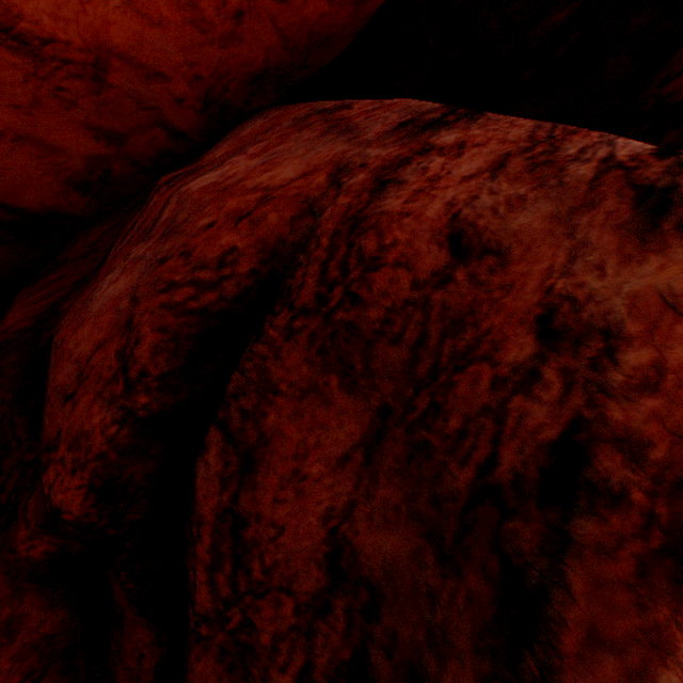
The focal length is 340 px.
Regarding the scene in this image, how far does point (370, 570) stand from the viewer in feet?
5.32

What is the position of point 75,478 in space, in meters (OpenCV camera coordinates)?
(-1.59, 0.82, 2.03)

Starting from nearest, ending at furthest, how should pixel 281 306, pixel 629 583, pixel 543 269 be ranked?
pixel 629 583
pixel 543 269
pixel 281 306

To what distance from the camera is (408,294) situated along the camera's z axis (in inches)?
71.1

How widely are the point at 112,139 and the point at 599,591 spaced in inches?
207

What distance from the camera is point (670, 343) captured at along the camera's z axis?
50.8 inches

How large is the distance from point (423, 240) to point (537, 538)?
142 centimetres

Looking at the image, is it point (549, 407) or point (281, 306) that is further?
point (281, 306)

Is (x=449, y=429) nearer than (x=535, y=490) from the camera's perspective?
No

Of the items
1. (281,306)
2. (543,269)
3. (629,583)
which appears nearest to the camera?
(629,583)

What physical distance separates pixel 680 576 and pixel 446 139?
2679 mm

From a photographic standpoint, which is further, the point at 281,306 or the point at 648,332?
the point at 281,306

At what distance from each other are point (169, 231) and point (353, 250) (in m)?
1.60

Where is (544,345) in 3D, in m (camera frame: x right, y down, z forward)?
(0.89, 0.02, 1.50)

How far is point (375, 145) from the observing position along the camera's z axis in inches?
102

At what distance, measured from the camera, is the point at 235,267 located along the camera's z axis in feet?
7.22

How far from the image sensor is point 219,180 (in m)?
2.73

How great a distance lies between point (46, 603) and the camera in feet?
9.55

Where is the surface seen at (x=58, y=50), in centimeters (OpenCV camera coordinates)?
(-252, -259, 304)

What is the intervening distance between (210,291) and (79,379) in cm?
104

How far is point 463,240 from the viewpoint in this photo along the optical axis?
186 cm

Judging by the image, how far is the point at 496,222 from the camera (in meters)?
1.88

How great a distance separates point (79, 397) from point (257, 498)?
54.4 inches
